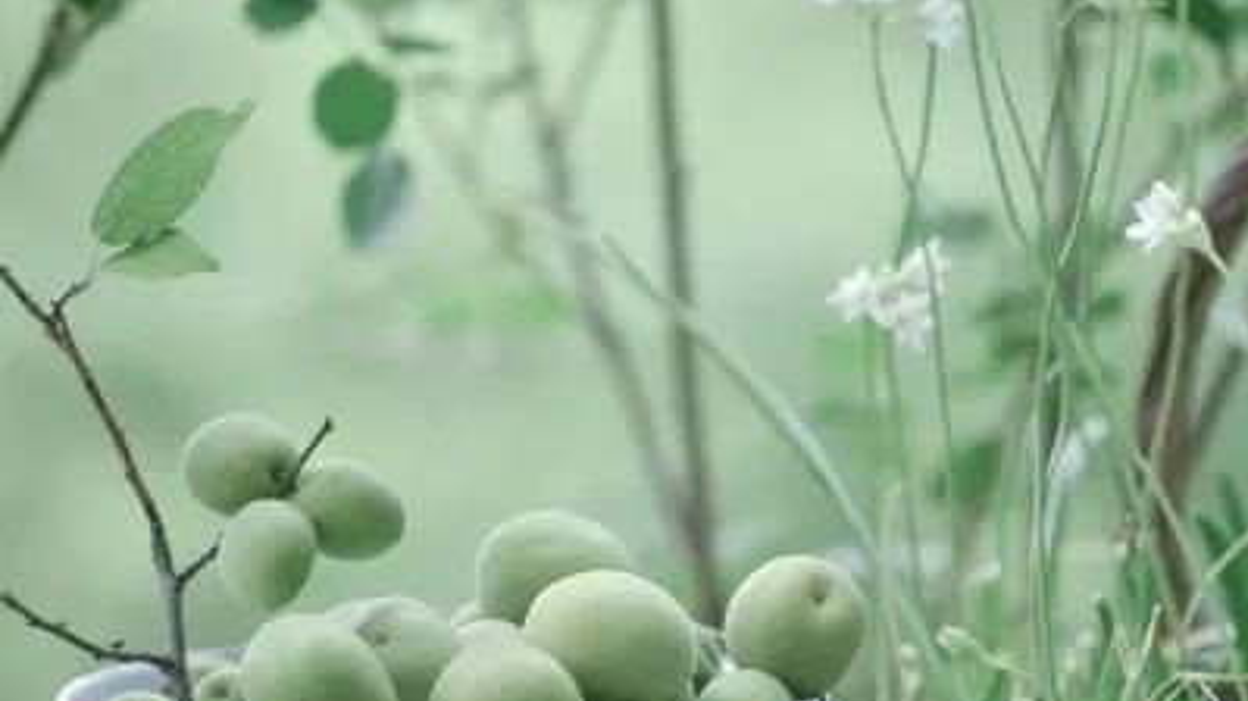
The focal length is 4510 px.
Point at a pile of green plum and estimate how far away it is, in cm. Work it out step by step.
Position in the image: (498, 643)
Opposite edges: (123, 693), (842, 668)
Apparent size = √((842 − 123)² + (693 − 668)²) = 719 px
True size ≈ 16.2 cm
Depth = focal length × true size / apparent size = 4510 × 16.2 / 719 = 101.6 cm
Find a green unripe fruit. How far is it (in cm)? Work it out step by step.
Position in the image: (614, 636)
Opposite edges: (539, 596), (689, 677)
Apparent size = √((689 − 539)² + (677 − 596)²) = 170 px
True size ≈ 3.8 cm
Depth = focal length × true size / apparent size = 4510 × 3.8 / 170 = 100.8 cm
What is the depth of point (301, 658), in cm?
97.3
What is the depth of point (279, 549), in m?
1.012
